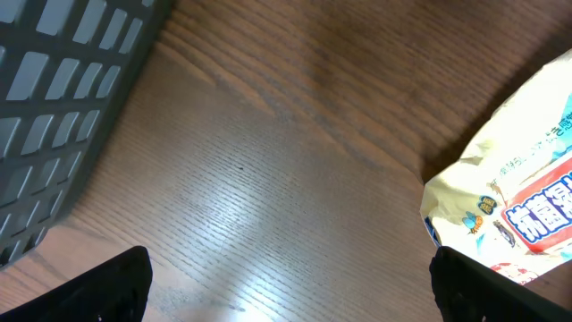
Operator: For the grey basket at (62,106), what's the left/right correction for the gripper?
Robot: 0.134 meters to the left.
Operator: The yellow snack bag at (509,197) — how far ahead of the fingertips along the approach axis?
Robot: 0.119 meters.
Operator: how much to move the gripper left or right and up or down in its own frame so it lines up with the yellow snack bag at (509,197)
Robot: 0.174 meters to the right, 0.051 meters down.
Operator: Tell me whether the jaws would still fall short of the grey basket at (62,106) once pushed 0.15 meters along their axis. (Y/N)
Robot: N.
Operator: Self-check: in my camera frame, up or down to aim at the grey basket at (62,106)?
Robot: Up.
